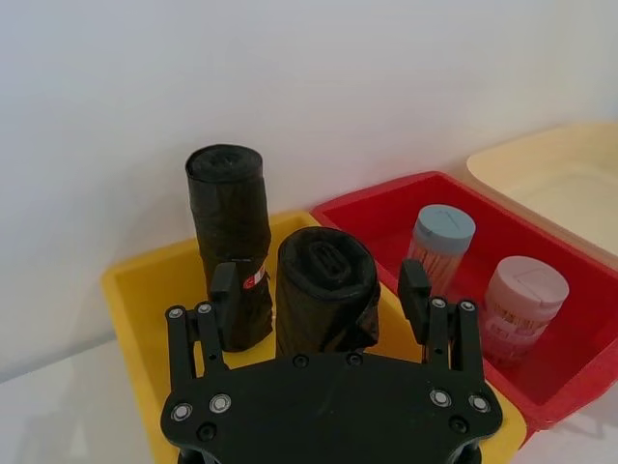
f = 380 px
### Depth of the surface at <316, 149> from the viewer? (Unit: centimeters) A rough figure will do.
35 cm, roughly.

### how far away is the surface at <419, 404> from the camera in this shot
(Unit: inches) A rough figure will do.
Depth: 4 in.

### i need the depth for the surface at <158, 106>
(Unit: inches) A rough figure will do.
The surface at <158, 106> sits about 10 in away.

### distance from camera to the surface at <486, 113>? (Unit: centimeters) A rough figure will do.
Approximately 45 cm.

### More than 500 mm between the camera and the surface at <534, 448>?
no

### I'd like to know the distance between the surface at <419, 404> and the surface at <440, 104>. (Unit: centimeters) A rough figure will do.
They're about 37 cm apart.

